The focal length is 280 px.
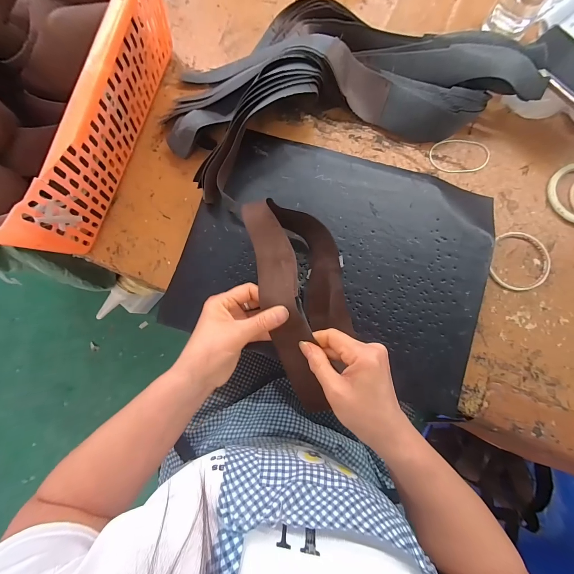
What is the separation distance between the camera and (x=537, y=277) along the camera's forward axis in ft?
1.312

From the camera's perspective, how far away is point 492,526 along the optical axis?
0.291m

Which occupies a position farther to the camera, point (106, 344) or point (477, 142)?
point (106, 344)

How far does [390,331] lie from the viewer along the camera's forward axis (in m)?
0.376

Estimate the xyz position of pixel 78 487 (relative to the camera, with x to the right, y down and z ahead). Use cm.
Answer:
(-21.7, 20.7, 29.3)

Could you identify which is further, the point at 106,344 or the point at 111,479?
the point at 106,344

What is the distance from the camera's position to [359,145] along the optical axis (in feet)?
1.441

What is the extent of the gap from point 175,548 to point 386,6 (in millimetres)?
748

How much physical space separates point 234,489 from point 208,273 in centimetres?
25.5

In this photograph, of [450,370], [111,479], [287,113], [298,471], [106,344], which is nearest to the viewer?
[298,471]

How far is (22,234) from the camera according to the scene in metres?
0.302

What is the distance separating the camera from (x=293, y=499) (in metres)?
0.237

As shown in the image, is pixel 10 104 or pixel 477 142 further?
pixel 477 142

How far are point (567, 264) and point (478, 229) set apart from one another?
14.4 centimetres

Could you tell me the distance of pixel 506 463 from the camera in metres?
0.926

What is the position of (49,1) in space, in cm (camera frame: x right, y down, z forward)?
(-26.3, -31.5, 31.2)

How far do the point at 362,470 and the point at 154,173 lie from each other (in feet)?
1.775

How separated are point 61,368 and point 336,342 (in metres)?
1.204

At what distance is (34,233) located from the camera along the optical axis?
12.43 inches

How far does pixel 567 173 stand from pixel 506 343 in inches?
10.69

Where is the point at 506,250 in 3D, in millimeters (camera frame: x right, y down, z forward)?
(315, -53, 405)

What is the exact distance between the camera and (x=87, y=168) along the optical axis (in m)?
0.344

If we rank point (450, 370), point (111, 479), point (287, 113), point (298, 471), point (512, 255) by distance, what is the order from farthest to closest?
point (287, 113) → point (512, 255) → point (450, 370) → point (111, 479) → point (298, 471)
